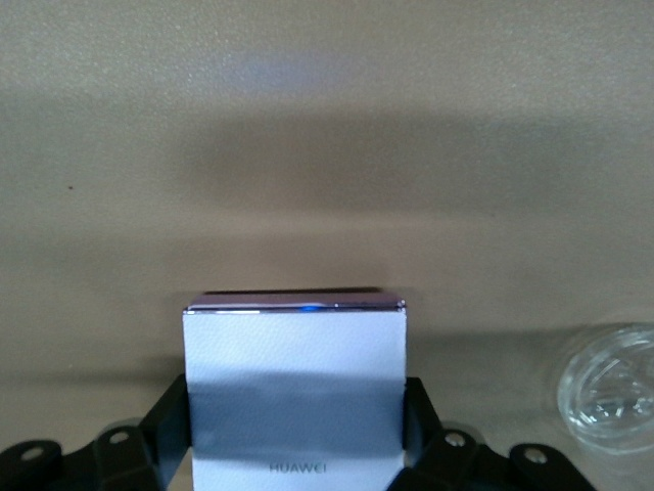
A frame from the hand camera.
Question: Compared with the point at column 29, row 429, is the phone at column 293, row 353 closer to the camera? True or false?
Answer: True.

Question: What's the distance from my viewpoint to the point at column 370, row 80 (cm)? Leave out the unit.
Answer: 12.3

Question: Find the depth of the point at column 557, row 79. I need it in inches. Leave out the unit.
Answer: 4.9

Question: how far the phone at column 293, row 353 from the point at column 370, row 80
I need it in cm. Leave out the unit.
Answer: 9.0

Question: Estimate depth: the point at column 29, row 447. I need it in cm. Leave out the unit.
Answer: 10.3

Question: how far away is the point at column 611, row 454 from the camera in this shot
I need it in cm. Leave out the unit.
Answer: 18.1

